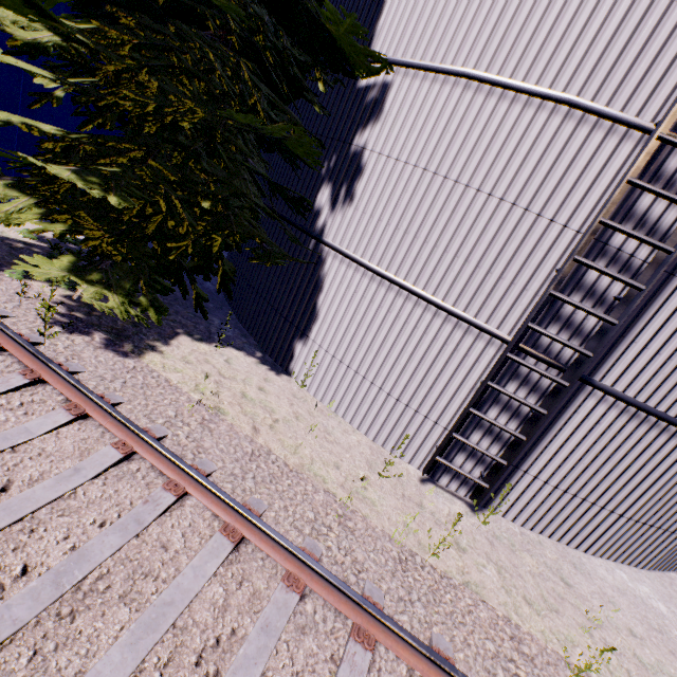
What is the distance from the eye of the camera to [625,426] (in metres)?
5.21

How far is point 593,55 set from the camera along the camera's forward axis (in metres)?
4.29

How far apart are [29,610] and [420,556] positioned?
3917 mm

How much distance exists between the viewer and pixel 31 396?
12.8ft

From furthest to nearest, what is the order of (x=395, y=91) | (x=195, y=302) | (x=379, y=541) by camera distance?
(x=195, y=302), (x=395, y=91), (x=379, y=541)

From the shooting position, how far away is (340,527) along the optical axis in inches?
164

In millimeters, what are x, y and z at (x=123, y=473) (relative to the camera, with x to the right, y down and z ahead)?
(-2261, 1416, 3555)

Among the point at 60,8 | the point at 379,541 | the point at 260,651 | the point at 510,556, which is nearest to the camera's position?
the point at 260,651

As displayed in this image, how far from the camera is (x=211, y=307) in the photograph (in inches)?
336

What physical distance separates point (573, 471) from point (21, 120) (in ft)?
37.4

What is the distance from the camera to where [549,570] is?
17.3 feet

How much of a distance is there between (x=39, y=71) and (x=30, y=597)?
8.81 metres

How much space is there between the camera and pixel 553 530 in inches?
235

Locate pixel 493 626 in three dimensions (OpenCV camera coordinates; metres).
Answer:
(1.79, 3.33, 3.92)

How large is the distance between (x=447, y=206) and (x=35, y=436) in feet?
19.6

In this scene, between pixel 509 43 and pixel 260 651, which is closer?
pixel 260 651

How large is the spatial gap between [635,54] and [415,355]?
4.73 m

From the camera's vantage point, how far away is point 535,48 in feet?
14.9

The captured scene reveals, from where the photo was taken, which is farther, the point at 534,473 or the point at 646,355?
the point at 534,473

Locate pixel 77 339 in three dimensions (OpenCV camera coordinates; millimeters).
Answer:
(-3978, 8, 5164)

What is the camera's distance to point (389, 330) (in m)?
5.95

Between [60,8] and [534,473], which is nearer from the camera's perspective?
[534,473]

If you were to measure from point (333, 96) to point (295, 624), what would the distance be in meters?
8.04
